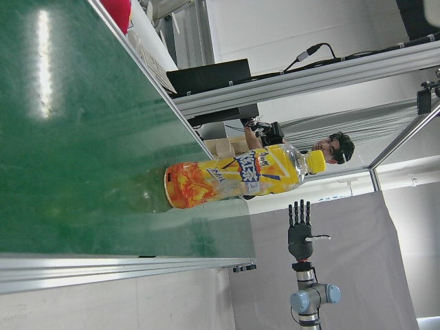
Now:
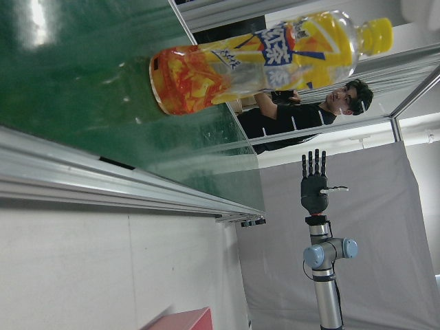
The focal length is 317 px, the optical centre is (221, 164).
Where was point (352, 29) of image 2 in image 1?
[298, 159]
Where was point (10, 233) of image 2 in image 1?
[55, 292]
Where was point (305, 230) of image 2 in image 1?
[293, 275]
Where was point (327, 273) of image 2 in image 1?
[312, 318]
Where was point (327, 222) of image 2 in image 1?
[312, 268]
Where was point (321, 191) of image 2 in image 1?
[306, 239]
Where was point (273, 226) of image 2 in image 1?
[263, 271]
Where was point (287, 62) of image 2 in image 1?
[255, 180]
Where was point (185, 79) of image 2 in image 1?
[188, 188]
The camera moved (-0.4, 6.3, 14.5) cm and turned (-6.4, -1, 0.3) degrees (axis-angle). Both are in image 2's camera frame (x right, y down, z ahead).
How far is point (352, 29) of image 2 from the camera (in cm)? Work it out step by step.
Same point in image 1: (298, 159)
Lens distortion: small
Corrected for the turn = (298, 159) rotated by (6.4, 1, -0.3) degrees = (304, 123)
Disparity in y = 123 − 29 = 94 px
Pixels from centre = 123 − 164 = -41 px
Depth = (focal length × move down − pixels from centre × move ahead) ÷ disparity = (317 × 6.3 − (-41) × 14.5) ÷ 94 = (1997.1 − (-594.5)) ÷ 94 = 2591.6 ÷ 94 = 27.6 cm
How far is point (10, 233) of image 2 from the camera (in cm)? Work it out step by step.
Same point in image 1: (55, 292)
Lens distortion: small
Corrected for the turn = (55, 292) rotated by (6.4, 1, -0.3) degrees = (69, 252)
Disparity in x = 69 − 10 = 59 px
Pixels from centre = 69 − 221 = -152 px
Depth = (focal length × move right − pixels from centre × move ahead) ÷ disparity = (317 × (-0.4) − (-152) × 14.5) ÷ 59 = (-126.8 − (-2204)) ÷ 59 = 2077.2 ÷ 59 = 35.2 cm
